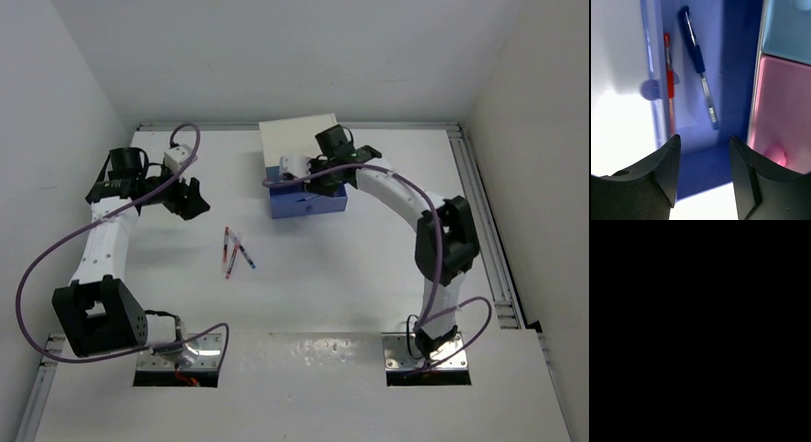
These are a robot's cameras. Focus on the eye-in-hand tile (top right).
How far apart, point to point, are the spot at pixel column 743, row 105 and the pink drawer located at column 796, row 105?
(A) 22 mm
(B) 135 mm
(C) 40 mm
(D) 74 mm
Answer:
(B) 135 mm
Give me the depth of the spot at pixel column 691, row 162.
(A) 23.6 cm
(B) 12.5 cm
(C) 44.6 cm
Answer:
(A) 23.6 cm
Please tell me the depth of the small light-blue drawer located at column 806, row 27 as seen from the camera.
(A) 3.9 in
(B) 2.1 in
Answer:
(A) 3.9 in
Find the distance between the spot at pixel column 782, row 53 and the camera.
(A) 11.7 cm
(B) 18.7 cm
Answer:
(A) 11.7 cm
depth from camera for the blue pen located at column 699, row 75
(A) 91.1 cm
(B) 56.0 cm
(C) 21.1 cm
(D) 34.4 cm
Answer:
(C) 21.1 cm
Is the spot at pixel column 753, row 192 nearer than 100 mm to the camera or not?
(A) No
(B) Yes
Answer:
(B) Yes
